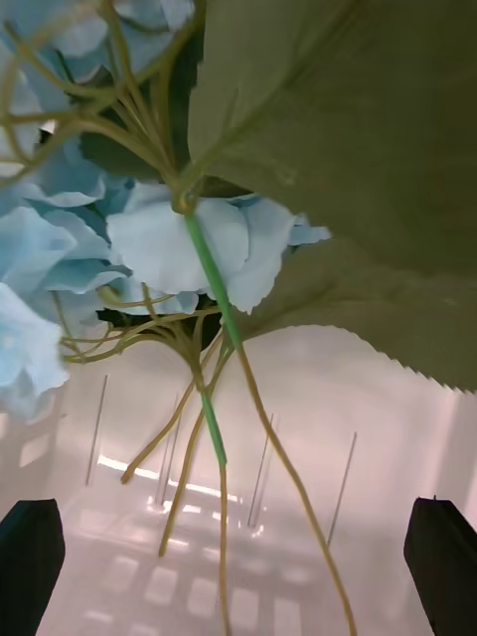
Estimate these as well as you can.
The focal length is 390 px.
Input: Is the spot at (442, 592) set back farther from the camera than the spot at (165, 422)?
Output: no
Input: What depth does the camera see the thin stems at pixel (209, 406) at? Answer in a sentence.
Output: From the viewpoint of this photo, the thin stems at pixel (209, 406) is 24.1 centimetres away.
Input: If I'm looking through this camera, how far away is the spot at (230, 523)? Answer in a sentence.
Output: From the lens, the spot at (230, 523) is about 24.5 centimetres away.
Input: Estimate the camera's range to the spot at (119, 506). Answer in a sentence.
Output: From the lens, the spot at (119, 506) is about 25.1 centimetres away.
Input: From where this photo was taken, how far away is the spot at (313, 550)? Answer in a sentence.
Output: The depth of the spot at (313, 550) is 24.0 centimetres.
